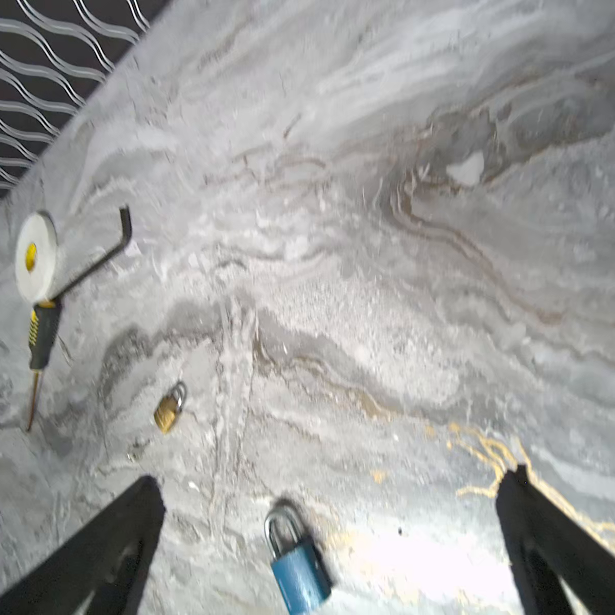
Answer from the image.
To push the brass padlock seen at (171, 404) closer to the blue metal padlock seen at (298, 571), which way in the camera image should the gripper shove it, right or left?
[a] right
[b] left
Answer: a
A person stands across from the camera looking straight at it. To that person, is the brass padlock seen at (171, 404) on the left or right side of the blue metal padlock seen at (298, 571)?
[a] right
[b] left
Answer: a
